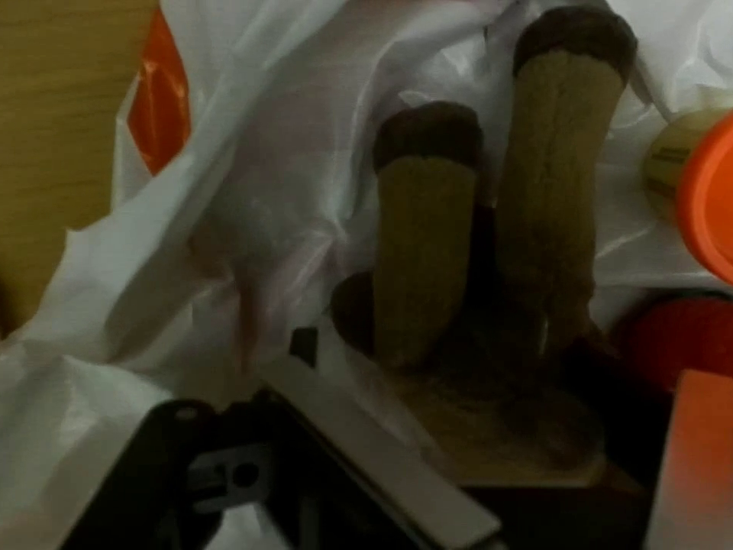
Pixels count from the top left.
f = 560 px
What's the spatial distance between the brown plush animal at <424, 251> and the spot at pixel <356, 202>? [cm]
3.5 centimeters
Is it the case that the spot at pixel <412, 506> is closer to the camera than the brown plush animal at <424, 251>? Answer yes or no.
yes
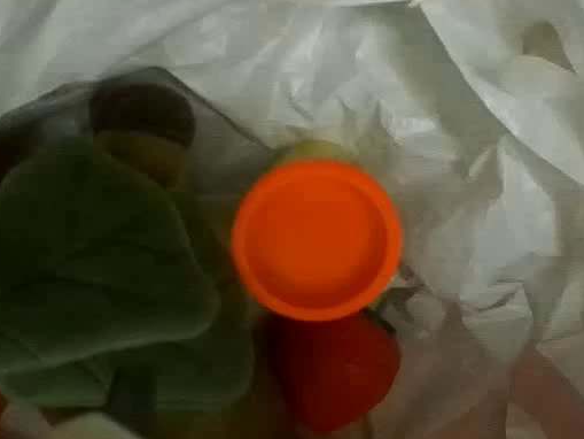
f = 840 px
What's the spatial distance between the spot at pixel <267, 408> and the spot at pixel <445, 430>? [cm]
7.7 centimeters
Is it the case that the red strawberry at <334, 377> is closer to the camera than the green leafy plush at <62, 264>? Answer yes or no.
no
